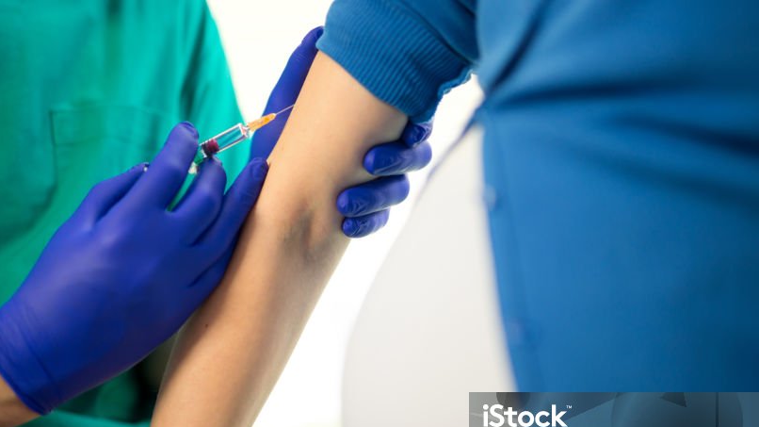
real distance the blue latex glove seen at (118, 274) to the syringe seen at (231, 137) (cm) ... 11
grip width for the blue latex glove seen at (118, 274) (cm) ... 8
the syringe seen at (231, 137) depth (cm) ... 71
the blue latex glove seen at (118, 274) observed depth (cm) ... 66
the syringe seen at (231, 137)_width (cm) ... 1
